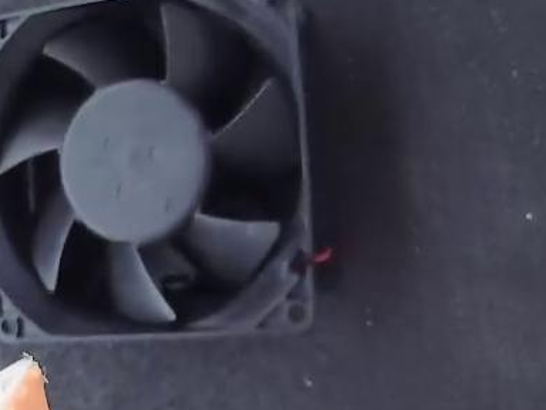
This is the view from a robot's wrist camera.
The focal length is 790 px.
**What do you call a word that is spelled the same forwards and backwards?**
A word spelled the same in both directions is called a palindrome.

**How far is point (103, 397) from where the picture was taken?**
240 mm

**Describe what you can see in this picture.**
A dark cooling fan with several blades lies on a dark surface speckled with tiny pale bits. Part of a pale orange object shows in the bottom left corner, and the right side of the surface is mostly empty.

**Could you tell me how far apart the cooling fan near (145, 154) and point (343, 205) really are?**
61 mm

**camera to the cooling fan near (145, 154) distance pls**
204 mm

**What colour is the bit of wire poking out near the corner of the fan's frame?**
The bit of wire is red.

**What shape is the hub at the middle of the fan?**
Round, like a disc.

**What's the range from the camera to point (114, 242)?**
209 mm

